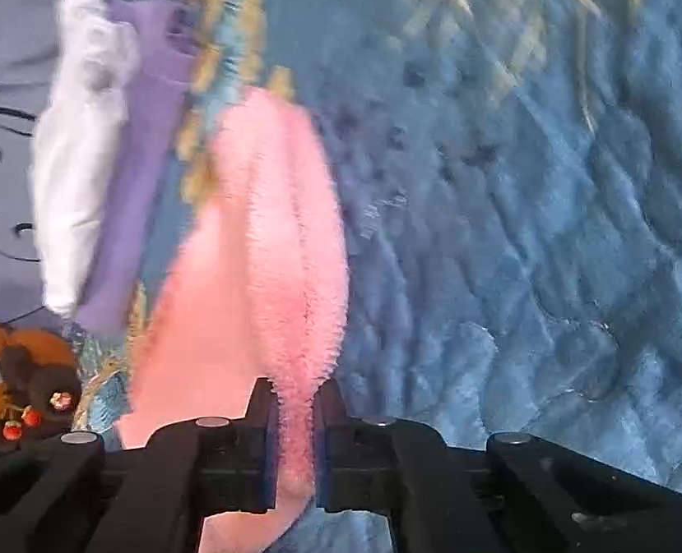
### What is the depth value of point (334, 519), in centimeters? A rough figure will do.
22 centimeters

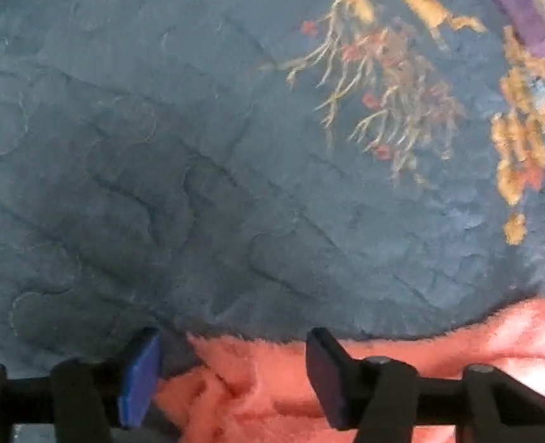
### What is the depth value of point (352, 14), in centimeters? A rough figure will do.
25 centimeters

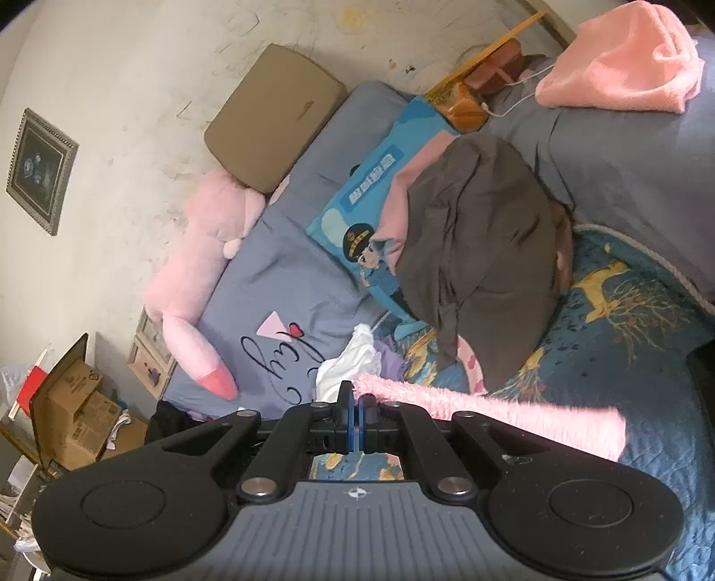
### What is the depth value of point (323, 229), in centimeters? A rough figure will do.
77 centimeters

